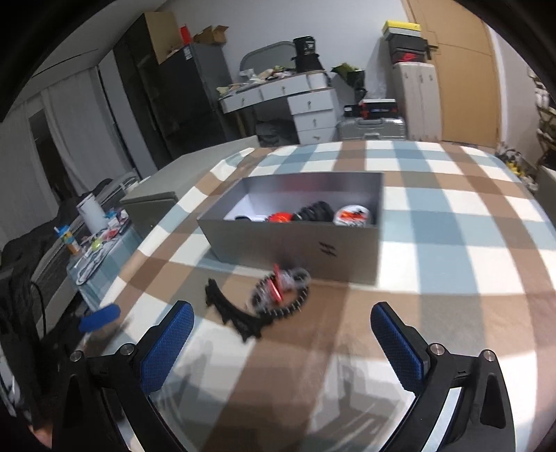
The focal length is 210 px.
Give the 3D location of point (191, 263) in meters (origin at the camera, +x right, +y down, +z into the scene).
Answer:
(-0.122, 0.030, 0.267)

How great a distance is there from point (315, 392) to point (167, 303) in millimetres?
192

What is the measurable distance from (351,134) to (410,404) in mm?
1446

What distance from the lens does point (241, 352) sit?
0.156 m

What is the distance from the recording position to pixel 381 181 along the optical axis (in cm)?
18.6

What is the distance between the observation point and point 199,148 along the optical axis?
1.981 metres

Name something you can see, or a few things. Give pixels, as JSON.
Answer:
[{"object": "bracelet", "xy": [281, 290]}]

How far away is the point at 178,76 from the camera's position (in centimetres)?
140.5

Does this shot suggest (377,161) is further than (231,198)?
Yes

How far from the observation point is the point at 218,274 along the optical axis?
9.32 inches

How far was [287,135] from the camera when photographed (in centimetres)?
179.7

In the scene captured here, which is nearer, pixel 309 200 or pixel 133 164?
pixel 309 200

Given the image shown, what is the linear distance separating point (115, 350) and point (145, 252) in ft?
0.616

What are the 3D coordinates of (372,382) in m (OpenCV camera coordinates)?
(0.060, 0.095, 0.113)

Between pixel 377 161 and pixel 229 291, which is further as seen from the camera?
pixel 377 161

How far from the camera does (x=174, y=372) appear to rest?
0.487 feet

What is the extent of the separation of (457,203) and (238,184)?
11.91 inches

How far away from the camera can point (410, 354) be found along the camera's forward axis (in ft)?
0.206
